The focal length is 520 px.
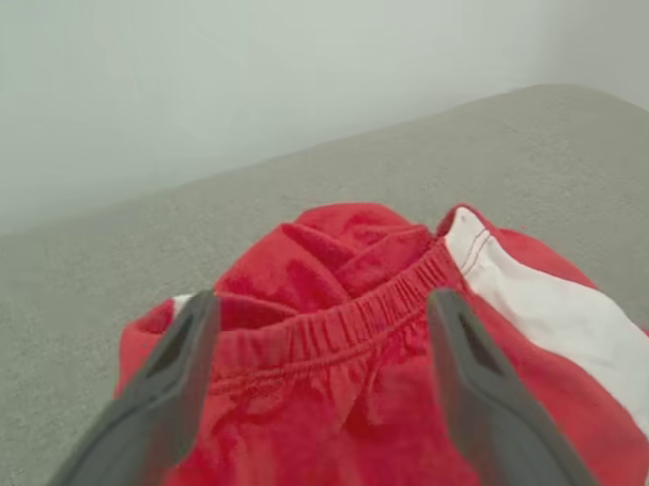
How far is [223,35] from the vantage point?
19.81 inches

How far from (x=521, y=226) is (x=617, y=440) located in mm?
199

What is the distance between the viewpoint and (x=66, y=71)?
440 millimetres

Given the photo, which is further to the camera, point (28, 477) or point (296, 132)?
point (296, 132)

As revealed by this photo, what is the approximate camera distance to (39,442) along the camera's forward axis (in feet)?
0.69

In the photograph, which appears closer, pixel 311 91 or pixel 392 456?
pixel 392 456

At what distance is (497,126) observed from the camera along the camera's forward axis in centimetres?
51.7

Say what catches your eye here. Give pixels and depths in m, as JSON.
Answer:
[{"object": "garment", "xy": [383, 398], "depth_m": 0.182}]

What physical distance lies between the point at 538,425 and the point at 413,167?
0.37 meters

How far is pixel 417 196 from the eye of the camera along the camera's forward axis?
392 mm

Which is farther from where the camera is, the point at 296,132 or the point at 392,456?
the point at 296,132

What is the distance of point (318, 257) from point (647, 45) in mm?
965

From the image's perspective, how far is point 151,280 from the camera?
0.980 ft

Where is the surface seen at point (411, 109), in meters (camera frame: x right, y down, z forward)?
(0.112, -0.171, 0.690)

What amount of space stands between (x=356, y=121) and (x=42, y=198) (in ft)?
1.18

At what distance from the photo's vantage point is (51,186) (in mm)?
477

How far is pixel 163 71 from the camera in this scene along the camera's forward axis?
0.49 metres

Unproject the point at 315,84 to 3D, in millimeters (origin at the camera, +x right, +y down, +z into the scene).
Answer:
(-9, -172, 587)
